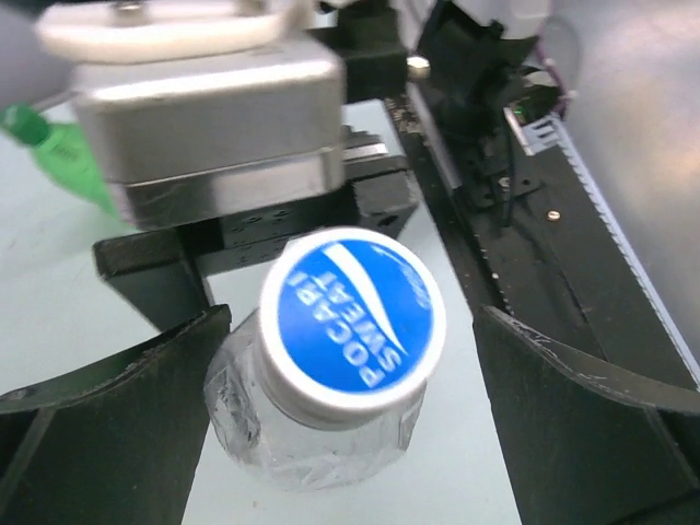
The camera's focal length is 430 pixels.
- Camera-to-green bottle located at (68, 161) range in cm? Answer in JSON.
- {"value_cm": 38.6}
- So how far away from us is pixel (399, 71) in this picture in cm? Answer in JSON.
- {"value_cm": 8.5}
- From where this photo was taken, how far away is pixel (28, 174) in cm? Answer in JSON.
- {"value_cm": 52.5}
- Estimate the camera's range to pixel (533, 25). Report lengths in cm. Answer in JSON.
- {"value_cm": 29.9}
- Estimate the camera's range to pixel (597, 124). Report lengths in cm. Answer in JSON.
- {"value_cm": 43.5}
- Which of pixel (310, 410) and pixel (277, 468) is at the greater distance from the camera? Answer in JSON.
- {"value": "pixel (277, 468)"}
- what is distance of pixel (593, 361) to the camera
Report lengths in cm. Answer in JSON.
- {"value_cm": 9.5}
